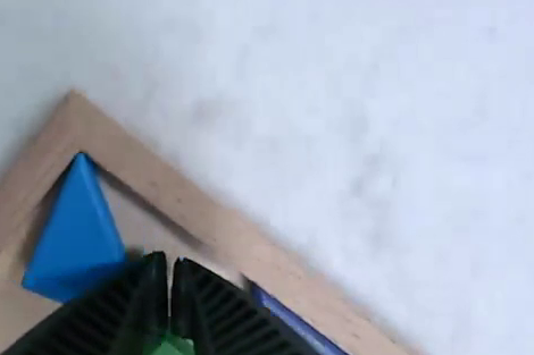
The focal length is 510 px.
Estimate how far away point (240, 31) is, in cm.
11.5
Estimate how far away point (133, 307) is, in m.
0.103
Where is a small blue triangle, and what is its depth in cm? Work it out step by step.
Location: (80, 251)
Edge pixels: (49, 218), (124, 250)
Apparent span = sqrt((124 - 49)^2 + (250 - 218)^2) = 82 px
True span: about 1.8 cm
Distance = focal length * true span / apparent span = 510 * 1.8 / 82 = 11.2 cm
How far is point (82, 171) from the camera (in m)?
0.112
